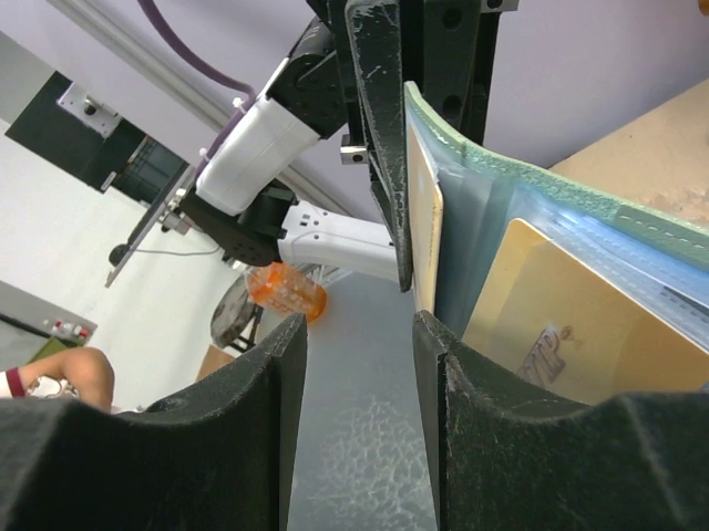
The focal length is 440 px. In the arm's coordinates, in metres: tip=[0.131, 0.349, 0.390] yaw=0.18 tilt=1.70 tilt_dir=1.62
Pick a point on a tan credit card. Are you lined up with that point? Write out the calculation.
Tan credit card: at (559, 326)
Where the gripper would land if it went straight down: below the image
Gap right in the image ~ 0.055 m
Gap up in the image ~ -0.028 m, after correcting for the viewing angle (in raw pixels, the point is above the landing spot)
Image right, in the arm's axes = (cos(yaw), sin(yaw)) = (cos(0.18), sin(0.18)) = (0.984, 0.179)
Image up, in the arm's axes = (-sin(yaw), cos(yaw)) = (-0.179, 0.984)
Move = gap right * image right + gap up * image up = 0.055 * (0.984, 0.179) + (-0.028) * (-0.179, 0.984) = (0.059, -0.018) m
Goal = tip + move = (0.131, 0.349) + (0.059, -0.018) = (0.190, 0.331) m
Length of the move = sqrt(0.059**2 + (-0.018)**2) = 0.062 m
Lined up (within 0.02 m)? 0.062 >= 0.02, so no
